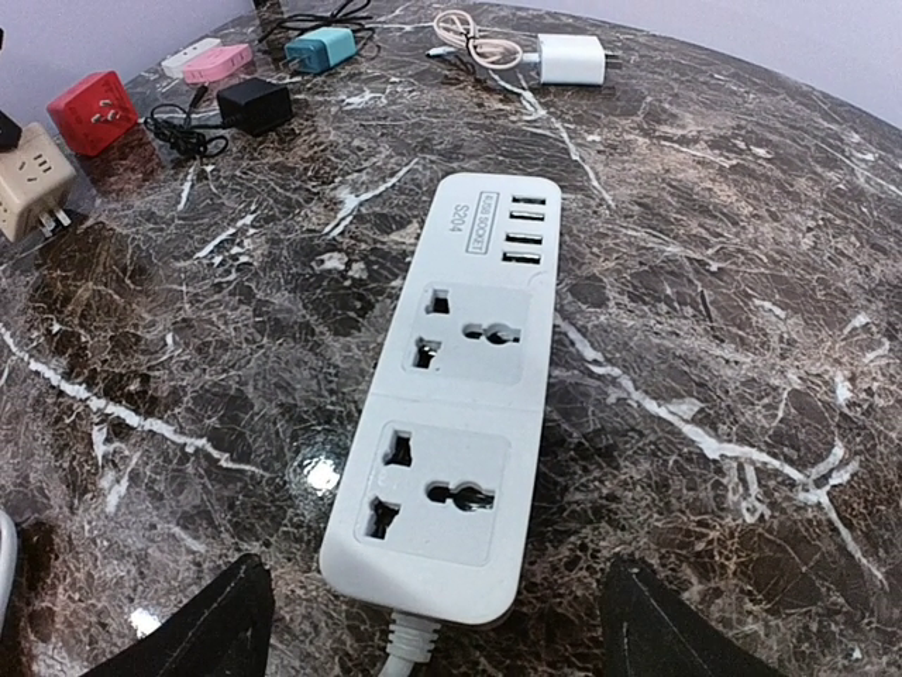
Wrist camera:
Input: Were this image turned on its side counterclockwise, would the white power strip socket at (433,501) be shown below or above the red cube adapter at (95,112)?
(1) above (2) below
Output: 1
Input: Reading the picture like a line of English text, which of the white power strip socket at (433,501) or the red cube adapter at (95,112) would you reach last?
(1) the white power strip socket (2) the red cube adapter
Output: 1
